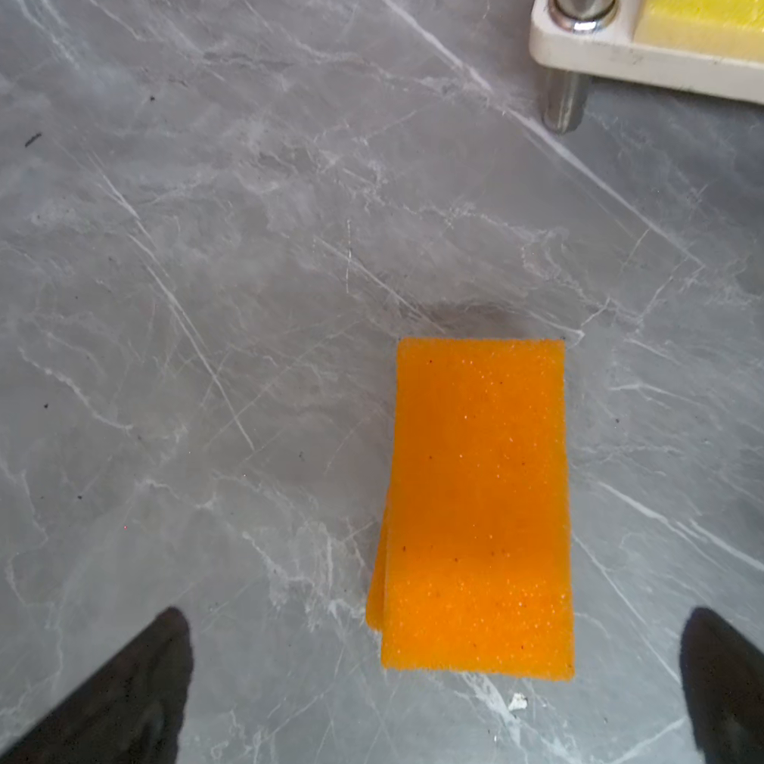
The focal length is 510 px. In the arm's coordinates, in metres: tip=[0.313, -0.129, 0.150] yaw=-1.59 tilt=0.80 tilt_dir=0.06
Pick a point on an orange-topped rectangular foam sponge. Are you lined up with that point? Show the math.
Orange-topped rectangular foam sponge: pixel (478, 520)
Where the gripper would land if lowered straight down: (451, 593)
Offset right in the image ≈ 0.011 m
Offset up in the image ≈ 0.024 m
Image right, in the arm's axes = (cos(yaw), sin(yaw)) = (cos(-1.59), sin(-1.59)) = (-0.019, -1.000)
Image up, in the arm's axes = (-sin(yaw), cos(yaw)) = (1.000, -0.019)
Move = offset right × image right + offset up × image up = 0.011 × (-0.019, -1.000) + 0.024 × (1.000, -0.019) = (0.024, -0.011) m
Target = tip + move = (0.313, -0.129) + (0.024, -0.011) = (0.337, -0.140) m
Distance to move = √(0.024² + (-0.011)²) = 0.026 m
Lined up (within 0.02 m)? 0.026 ≥ 0.02, so no
